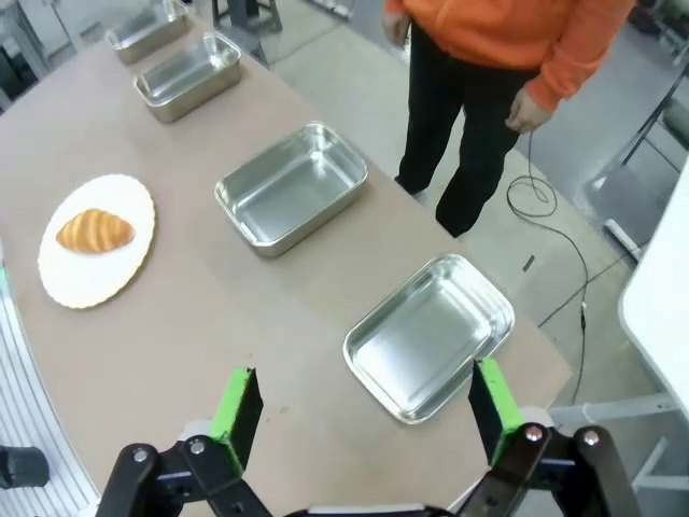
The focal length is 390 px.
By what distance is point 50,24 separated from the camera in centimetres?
216.6

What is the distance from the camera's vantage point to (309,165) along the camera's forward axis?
555mm

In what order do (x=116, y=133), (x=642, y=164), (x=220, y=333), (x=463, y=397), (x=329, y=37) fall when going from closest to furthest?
(x=463, y=397) < (x=220, y=333) < (x=116, y=133) < (x=642, y=164) < (x=329, y=37)

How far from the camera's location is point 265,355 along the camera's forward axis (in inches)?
17.81

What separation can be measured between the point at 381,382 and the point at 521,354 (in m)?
0.186

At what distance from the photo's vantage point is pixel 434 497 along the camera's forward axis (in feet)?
1.263

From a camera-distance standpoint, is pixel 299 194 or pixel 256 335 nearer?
pixel 256 335

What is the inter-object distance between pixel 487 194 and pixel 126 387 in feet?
3.653

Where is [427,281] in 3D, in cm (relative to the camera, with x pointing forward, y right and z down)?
(47.0, 10.2, 1.9)

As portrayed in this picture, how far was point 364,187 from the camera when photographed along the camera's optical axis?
0.545 m

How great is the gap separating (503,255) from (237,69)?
1.215m

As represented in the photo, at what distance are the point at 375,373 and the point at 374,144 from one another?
1423mm

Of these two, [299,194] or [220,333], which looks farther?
[299,194]

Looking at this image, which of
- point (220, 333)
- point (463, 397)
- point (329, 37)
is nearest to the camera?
point (463, 397)

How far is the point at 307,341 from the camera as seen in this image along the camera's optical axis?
45.9cm

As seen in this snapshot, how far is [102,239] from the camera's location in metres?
0.480

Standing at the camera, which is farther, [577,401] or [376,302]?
[577,401]

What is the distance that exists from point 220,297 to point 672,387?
68.7 cm

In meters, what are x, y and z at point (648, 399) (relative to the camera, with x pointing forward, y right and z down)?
(0.604, 0.637, 0.279)

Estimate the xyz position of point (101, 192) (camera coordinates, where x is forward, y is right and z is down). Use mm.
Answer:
(535, -393, -119)

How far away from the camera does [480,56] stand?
641 mm

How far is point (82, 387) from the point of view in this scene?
429mm

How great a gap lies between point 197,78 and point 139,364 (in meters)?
0.514
